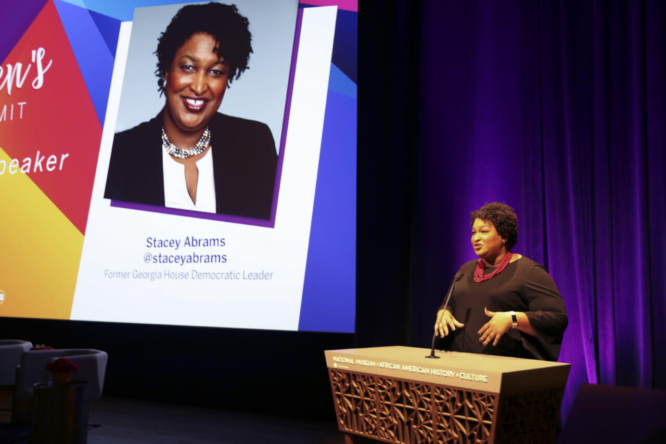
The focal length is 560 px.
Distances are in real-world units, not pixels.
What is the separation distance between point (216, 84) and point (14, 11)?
2.38 meters

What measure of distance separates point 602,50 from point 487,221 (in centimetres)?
135

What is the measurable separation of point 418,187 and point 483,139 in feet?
1.59

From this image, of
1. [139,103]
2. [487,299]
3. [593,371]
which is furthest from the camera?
[139,103]

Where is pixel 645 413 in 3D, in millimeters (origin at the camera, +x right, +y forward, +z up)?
(667, 1204, -408)

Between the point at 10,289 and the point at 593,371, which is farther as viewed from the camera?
the point at 10,289

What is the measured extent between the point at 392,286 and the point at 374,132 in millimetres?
945

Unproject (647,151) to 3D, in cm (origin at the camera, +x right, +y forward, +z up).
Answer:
(155, 278, 35)

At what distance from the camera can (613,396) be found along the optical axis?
1.57m

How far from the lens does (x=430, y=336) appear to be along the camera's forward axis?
3.33 m

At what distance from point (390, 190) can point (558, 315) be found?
160cm

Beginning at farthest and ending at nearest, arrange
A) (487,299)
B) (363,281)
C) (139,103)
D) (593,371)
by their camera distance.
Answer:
(139,103) → (363,281) → (593,371) → (487,299)

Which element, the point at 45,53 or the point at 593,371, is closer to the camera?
the point at 593,371

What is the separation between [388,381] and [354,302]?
1545 millimetres

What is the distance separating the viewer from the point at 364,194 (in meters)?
3.43

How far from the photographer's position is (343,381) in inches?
82.1

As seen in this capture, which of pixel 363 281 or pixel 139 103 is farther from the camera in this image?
pixel 139 103

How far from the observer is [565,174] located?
3.02 m

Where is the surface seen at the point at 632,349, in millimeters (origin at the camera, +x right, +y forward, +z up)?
(1466, 2756, -621)

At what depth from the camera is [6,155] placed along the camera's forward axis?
4.75 metres

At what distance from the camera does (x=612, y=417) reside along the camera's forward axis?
3.89 feet

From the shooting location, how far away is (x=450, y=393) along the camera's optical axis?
174cm

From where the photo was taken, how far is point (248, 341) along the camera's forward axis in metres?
3.94
